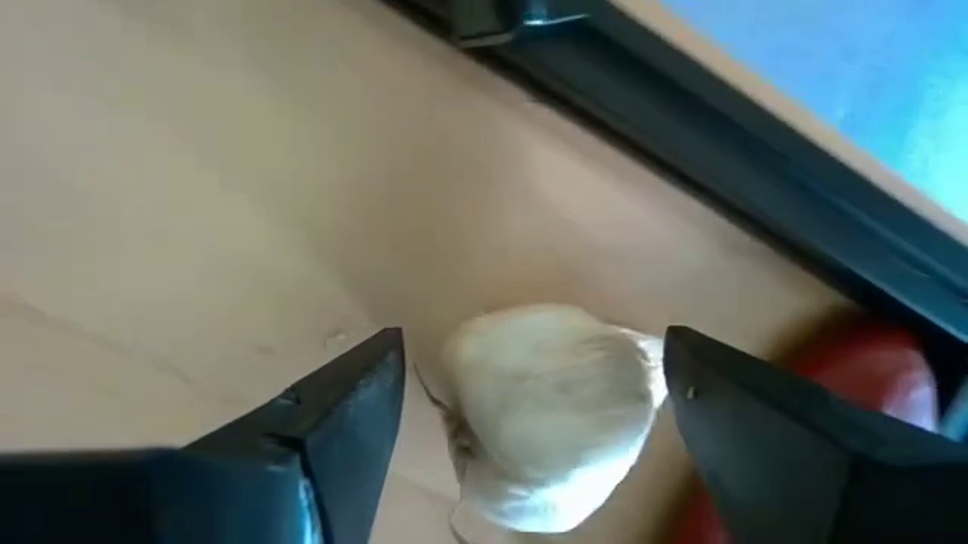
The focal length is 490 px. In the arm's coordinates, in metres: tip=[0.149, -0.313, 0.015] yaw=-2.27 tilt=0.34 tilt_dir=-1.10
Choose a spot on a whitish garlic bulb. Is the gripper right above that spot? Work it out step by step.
Whitish garlic bulb: at (552, 375)
Spot straight below the gripper: (530, 353)
Offset right in the picture ≈ 0.002 m
Offset up in the picture ≈ -0.002 m
Picture right, in the arm's axes = (cos(yaw), sin(yaw)) = (cos(-2.27), sin(-2.27)) = (-0.644, -0.765)
Picture up, in the arm's axes = (-sin(yaw), cos(yaw)) = (0.765, -0.644)
Move = offset right * picture right + offset up * picture up = 0.002 * (-0.644, -0.765) + (-0.002) * (0.765, -0.644) = (-0.003, 0.000) m
Goal = tip + move = (0.149, -0.313) + (-0.003, 0.000) = (0.146, -0.313) m
Distance to move = sqrt((-0.003)^2 + 0.000^2) = 0.003 m
Lined up (within 0.02 m)? 0.003 < 0.02, so yes
